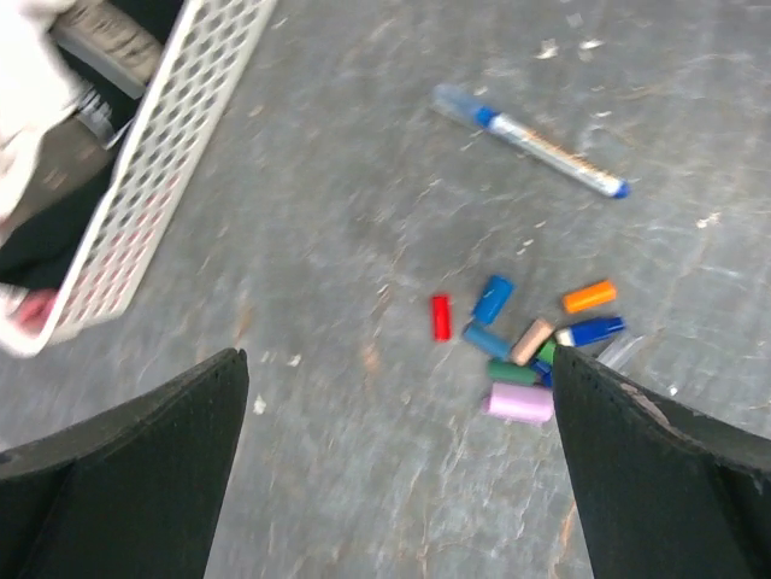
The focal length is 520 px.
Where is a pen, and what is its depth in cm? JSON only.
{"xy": [454, 103], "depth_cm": 33.4}
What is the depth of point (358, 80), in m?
0.344
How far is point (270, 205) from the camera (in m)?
0.368
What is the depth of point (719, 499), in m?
0.069
